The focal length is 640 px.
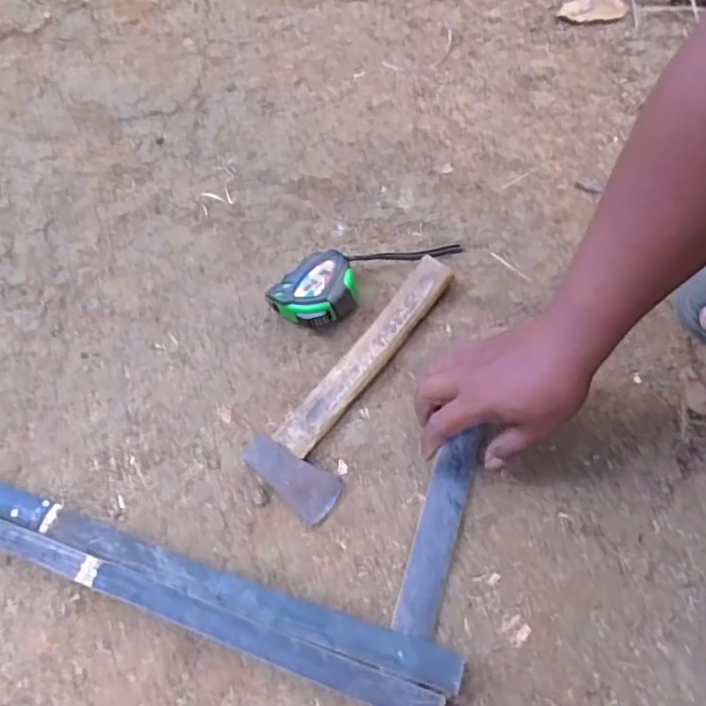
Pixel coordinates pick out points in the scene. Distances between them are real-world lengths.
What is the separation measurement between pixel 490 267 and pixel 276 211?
0.24 meters

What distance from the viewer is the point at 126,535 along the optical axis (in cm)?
54.7

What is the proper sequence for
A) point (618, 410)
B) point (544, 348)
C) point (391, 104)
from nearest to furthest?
point (544, 348)
point (618, 410)
point (391, 104)

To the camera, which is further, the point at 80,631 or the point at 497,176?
the point at 497,176

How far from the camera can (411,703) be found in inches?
18.64

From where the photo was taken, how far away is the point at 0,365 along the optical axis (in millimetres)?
646

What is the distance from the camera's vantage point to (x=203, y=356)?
634mm

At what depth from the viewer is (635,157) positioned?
1.209 feet

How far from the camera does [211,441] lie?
0.60 meters

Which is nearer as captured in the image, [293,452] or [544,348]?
[544,348]

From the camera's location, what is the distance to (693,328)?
600mm

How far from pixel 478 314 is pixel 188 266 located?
0.31 meters

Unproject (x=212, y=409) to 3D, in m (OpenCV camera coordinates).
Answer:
(-0.133, 0.053, 0.610)

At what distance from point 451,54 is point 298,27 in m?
0.21

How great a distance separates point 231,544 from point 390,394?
19.4cm

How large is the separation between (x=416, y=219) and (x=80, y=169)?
0.41m

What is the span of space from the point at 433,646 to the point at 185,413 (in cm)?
30.2

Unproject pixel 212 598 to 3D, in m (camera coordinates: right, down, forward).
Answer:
(-0.112, 0.196, 0.515)

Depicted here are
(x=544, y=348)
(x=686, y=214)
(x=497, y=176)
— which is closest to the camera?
(x=686, y=214)

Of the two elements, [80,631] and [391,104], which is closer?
[80,631]

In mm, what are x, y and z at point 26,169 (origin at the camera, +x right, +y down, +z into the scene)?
(-388, -219, 763)

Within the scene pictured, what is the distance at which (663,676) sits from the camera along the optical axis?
0.48m

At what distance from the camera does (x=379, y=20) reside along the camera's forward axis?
2.759ft
